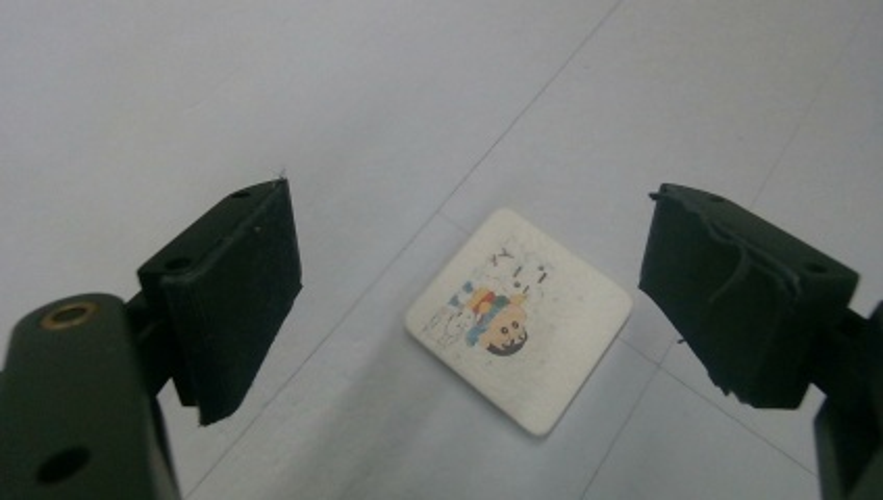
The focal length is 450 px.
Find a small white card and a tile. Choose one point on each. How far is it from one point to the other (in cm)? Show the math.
Small white card: pixel (519, 315), depth ≈ 14.7 cm
Tile: pixel (686, 455), depth ≈ 13.5 cm
Offset across the image ≈ 6.3 cm
Depth offset = 14.7 - 13.5 = 1.2 cm
Distance = sqrt(offset across the image^2 + depth offset^2) = sqrt(6.3^2 + 1.2^2) = 6.4 cm
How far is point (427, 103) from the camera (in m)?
0.187
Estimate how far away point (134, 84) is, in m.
0.195
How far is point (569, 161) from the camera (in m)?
0.175
